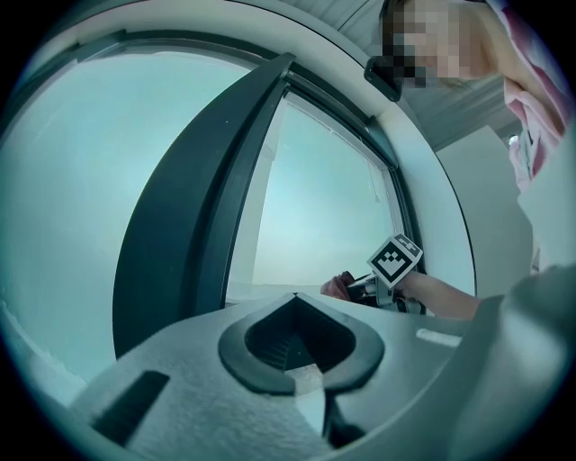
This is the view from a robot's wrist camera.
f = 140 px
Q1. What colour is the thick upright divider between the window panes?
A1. Dark grey or black

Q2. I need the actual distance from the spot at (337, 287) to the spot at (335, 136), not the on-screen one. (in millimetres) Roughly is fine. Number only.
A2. 687

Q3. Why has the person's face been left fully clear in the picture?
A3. The person's face isn't clear; it has been blurred out with pixelated blocks.

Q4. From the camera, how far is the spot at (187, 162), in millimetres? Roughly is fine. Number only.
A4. 147

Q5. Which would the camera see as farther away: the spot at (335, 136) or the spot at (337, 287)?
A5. spot at (335, 136)

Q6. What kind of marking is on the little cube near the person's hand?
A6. It has a blocky black-and-white square pattern, like a printed tracking code.

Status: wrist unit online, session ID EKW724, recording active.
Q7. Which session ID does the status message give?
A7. The session ID is EKW724.

